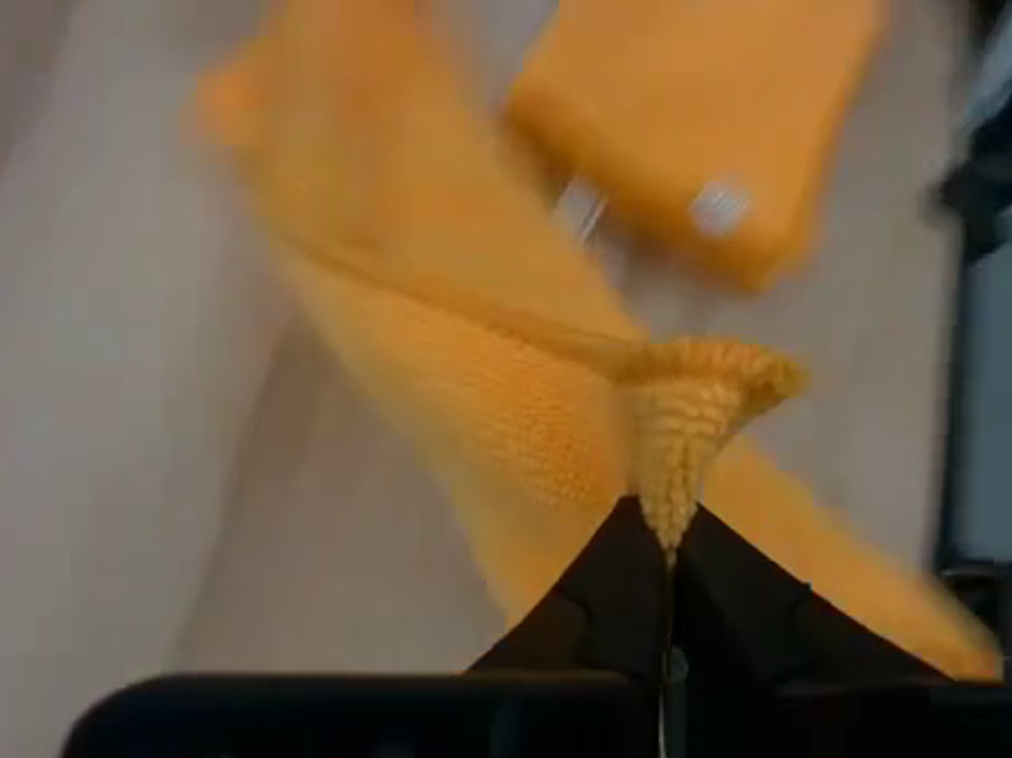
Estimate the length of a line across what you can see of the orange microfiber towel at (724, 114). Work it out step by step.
Physical size: about 15.4 cm
Endpoints: (535, 50), (829, 150)
Apparent size = sqrt((829 - 535)^2 + (150 - 50)^2) = 311 px
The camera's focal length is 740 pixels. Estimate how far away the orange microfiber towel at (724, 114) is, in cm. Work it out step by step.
Depth = focal length * physical size / apparent size = 740 * 15.4 / 311 = 36.6 cm
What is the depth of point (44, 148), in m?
0.276
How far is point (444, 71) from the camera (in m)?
0.336
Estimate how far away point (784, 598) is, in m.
0.073
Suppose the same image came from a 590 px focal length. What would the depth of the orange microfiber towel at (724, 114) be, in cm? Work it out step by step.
Depth = focal length * physical size / apparent size = 590 * 15.4 / 311 = 29.2 cm
